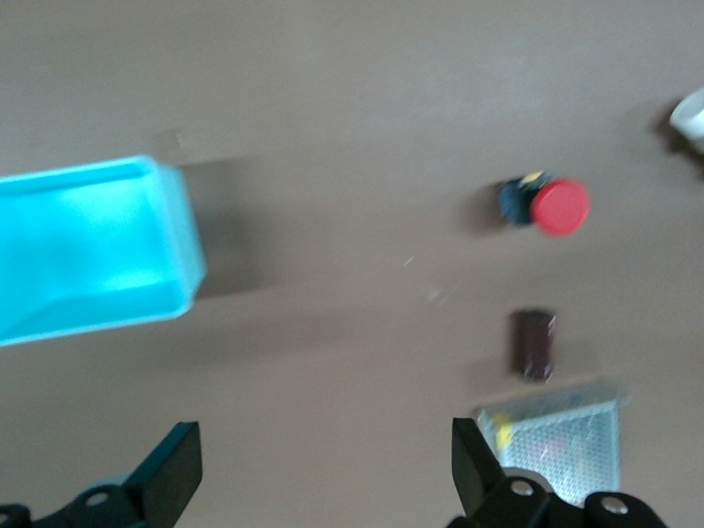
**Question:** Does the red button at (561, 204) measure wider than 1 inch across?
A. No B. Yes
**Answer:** B

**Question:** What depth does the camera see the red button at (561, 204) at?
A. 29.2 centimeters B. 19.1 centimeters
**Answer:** A

